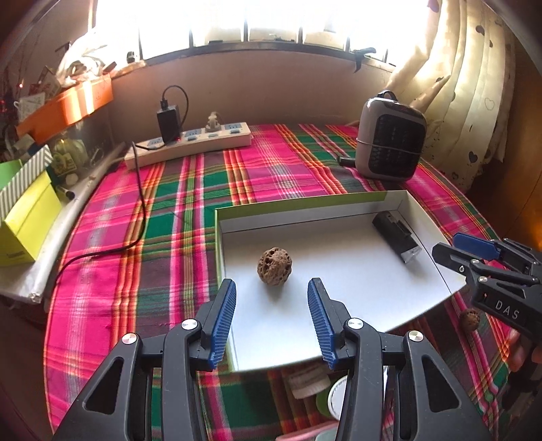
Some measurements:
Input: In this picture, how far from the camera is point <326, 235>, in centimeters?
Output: 21.9 cm
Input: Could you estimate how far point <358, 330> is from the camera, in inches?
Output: 2.8 in
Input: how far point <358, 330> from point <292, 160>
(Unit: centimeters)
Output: 30.8 cm
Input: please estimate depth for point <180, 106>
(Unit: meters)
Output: 0.432 m
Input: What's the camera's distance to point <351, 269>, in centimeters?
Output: 19.1 cm
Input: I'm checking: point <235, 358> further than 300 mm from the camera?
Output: Nope
